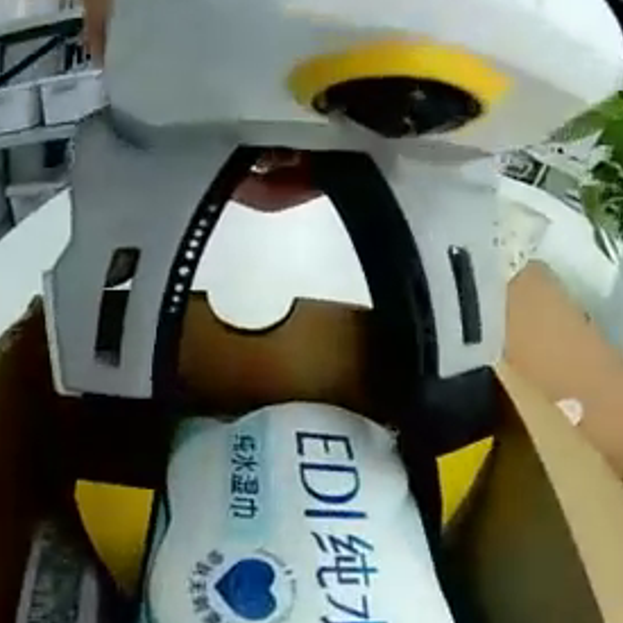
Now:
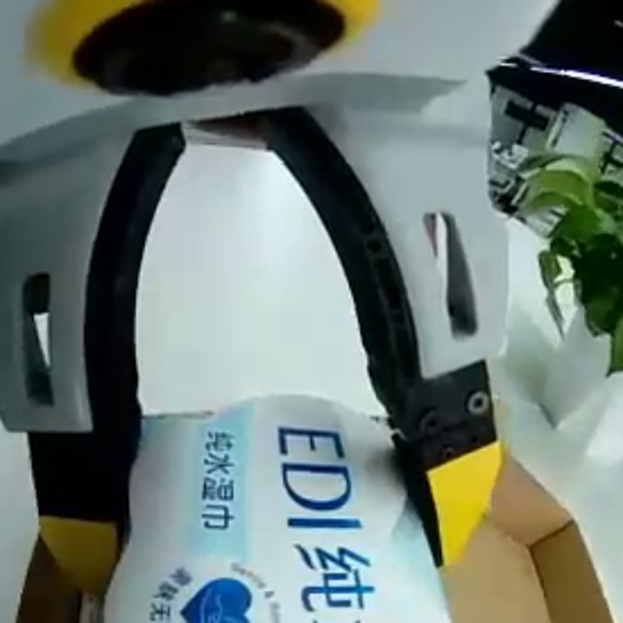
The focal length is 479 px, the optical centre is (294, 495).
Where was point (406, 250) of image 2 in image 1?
moved
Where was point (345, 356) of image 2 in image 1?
hidden
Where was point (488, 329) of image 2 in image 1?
moved
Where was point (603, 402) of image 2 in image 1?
out of view
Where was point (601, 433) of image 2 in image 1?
out of view
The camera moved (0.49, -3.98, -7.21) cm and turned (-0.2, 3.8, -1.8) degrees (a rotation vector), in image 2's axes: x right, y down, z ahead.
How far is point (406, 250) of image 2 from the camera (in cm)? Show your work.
Match in image 1: it moved, so can't triangulate
Depth by eye: about 7.5 cm
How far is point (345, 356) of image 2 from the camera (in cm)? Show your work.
Match in image 1: hidden, so can't triangulate
Depth by eye: about 44.6 cm
